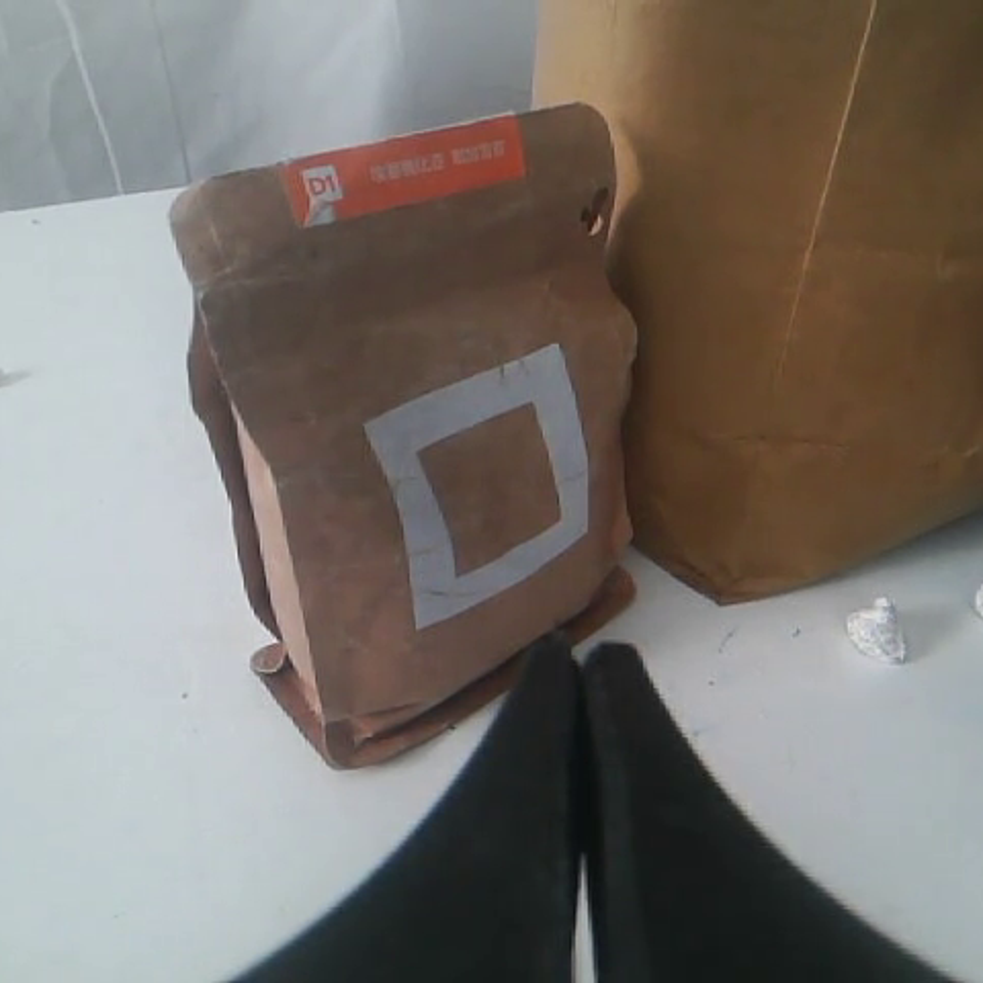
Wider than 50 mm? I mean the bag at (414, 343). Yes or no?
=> Yes
